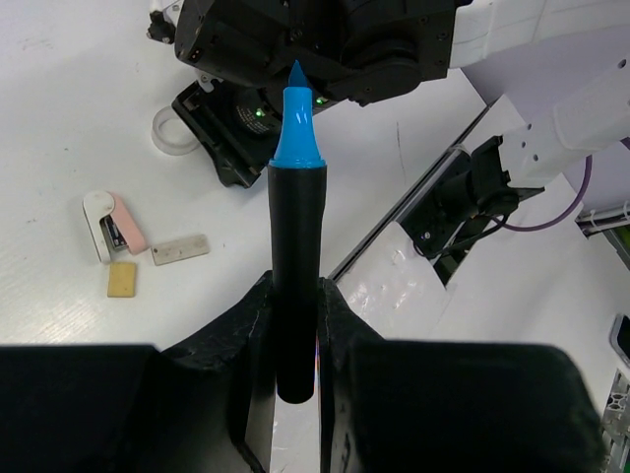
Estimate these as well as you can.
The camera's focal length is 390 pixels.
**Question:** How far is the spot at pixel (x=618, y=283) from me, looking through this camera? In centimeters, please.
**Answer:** 77.1

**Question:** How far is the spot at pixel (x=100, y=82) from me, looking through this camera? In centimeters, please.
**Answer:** 40.3

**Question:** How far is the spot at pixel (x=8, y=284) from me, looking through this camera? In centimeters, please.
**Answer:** 33.0

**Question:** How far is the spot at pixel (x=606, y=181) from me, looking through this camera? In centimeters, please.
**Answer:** 70.1

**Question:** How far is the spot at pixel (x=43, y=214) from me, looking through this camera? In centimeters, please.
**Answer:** 35.3

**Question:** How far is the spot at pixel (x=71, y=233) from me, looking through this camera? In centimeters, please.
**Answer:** 36.0

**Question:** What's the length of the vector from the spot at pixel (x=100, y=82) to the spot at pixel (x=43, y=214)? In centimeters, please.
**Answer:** 15.3

